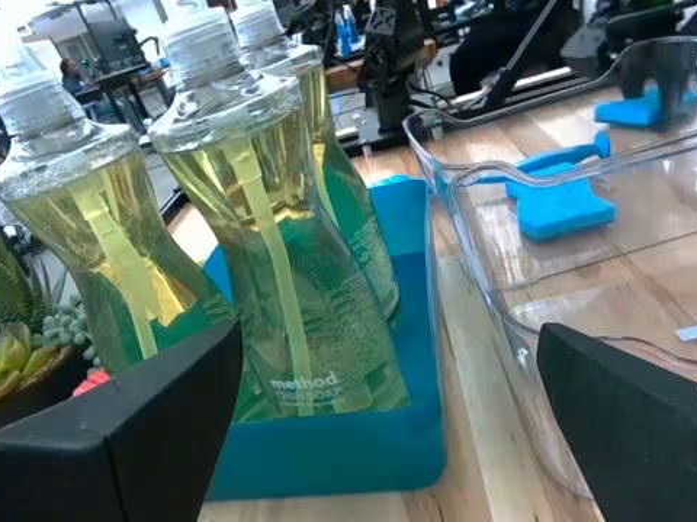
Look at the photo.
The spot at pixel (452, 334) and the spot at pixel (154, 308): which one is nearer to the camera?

spot at pixel (154, 308)

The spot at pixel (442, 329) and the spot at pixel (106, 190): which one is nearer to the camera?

spot at pixel (106, 190)

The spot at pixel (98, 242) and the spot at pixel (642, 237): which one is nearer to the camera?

spot at pixel (98, 242)

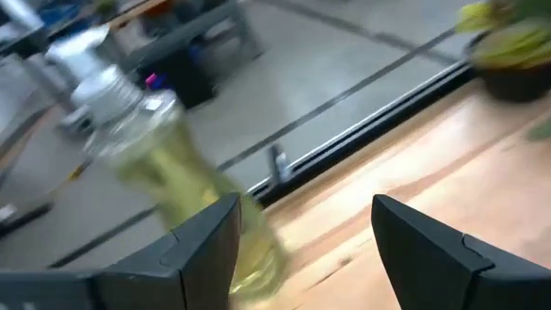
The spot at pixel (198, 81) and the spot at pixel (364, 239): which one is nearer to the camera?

spot at pixel (364, 239)

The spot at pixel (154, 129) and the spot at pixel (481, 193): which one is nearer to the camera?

spot at pixel (154, 129)

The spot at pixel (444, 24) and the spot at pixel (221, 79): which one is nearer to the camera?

spot at pixel (444, 24)

